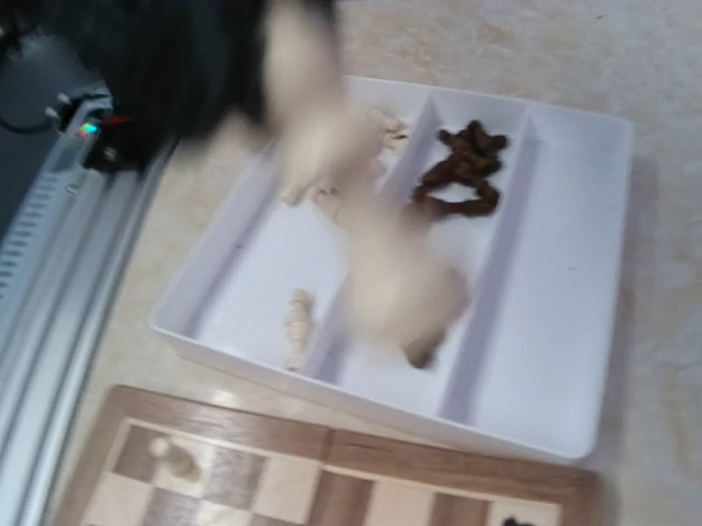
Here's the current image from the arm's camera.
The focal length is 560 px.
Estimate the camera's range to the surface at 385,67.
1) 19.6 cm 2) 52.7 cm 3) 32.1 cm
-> 2
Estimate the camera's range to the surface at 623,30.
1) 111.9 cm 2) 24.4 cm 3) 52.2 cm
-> 3
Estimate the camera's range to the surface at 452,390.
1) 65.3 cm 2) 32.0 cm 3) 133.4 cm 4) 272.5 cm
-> 2
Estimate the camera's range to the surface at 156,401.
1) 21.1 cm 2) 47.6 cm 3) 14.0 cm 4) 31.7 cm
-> 4
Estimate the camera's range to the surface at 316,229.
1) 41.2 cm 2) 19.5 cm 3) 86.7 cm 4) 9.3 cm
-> 1
